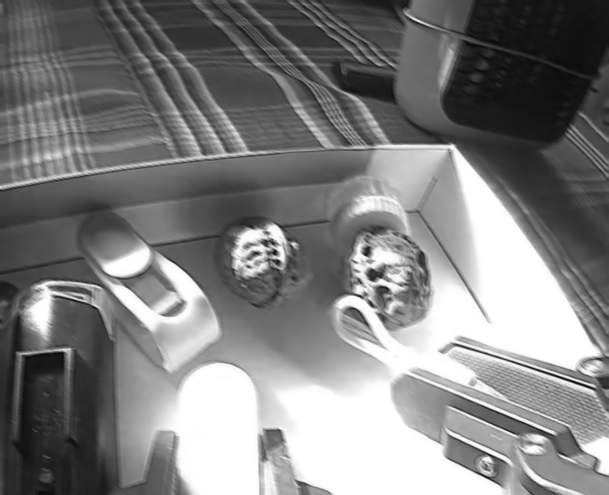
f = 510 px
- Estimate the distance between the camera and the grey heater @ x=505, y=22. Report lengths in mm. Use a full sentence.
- The grey heater @ x=505, y=22 is at a depth of 209 mm.
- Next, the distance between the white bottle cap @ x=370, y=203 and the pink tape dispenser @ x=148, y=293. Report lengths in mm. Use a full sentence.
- The vector from the white bottle cap @ x=370, y=203 to the pink tape dispenser @ x=148, y=293 has a length of 77 mm.
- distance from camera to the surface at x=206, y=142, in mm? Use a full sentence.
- The estimated depth of the surface at x=206, y=142 from the camera is 209 mm.
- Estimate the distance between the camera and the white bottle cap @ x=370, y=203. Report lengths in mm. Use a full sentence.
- Looking through the camera, the white bottle cap @ x=370, y=203 is about 164 mm away.
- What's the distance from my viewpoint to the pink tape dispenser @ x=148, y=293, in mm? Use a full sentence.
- The image puts the pink tape dispenser @ x=148, y=293 at a depth of 127 mm.
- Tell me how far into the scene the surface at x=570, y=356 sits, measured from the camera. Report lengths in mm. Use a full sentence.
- Along the camera's viewing axis, the surface at x=570, y=356 is 146 mm out.
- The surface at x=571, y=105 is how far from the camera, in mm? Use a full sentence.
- The depth of the surface at x=571, y=105 is 249 mm.
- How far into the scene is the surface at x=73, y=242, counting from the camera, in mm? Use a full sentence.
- The estimated depth of the surface at x=73, y=242 from the camera is 142 mm.
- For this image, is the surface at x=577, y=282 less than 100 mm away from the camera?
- No
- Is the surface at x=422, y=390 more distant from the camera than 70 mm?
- Yes
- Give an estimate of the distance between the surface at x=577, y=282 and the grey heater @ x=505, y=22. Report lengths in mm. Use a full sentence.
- As the crow flies, the surface at x=577, y=282 to the grey heater @ x=505, y=22 is 125 mm.
